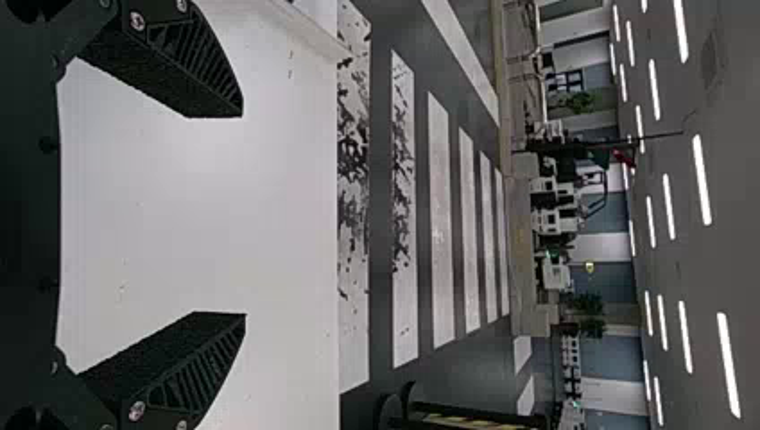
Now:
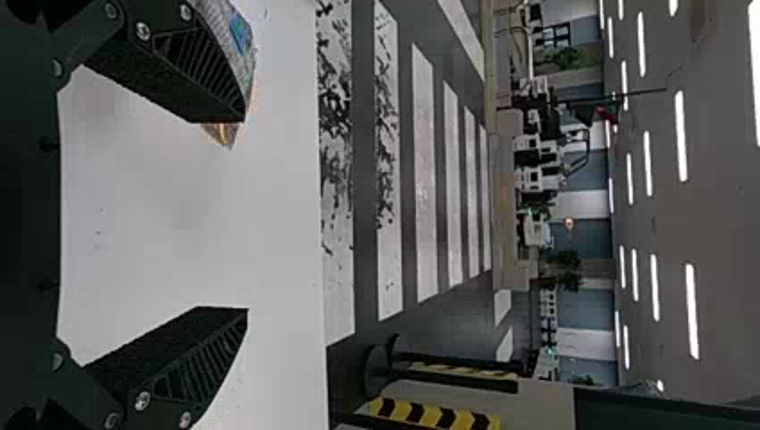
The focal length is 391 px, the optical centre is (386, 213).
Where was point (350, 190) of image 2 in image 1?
[366, 234]
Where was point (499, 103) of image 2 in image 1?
[514, 146]
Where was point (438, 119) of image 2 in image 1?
[453, 162]
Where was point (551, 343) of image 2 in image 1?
[575, 394]
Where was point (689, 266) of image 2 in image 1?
[721, 314]
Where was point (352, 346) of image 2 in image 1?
[365, 395]
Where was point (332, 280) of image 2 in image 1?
[347, 324]
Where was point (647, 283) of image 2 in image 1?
[677, 332]
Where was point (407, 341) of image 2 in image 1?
[423, 390]
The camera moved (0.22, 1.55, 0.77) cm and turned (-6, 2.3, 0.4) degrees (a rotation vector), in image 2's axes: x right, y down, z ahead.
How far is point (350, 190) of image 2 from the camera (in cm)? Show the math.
Match in image 1: (366, 234)
Lens distortion: small
Corrected for the turn = (366, 234) rotated by (6, -2.3, -0.4) degrees = (350, 193)
Disparity in y = 193 - 190 = 3 px, too small to triangulate
Estimated depth ≈ 232.8 cm
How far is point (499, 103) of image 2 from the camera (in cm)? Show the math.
Match in image 1: (514, 146)
Lens distortion: small
Corrected for the turn = (514, 146) rotated by (6, -2.3, -0.4) degrees = (499, 103)
Disparity in x = 499 - 499 = 0 px, too small to triangulate
Estimated depth ≈ 660.8 cm
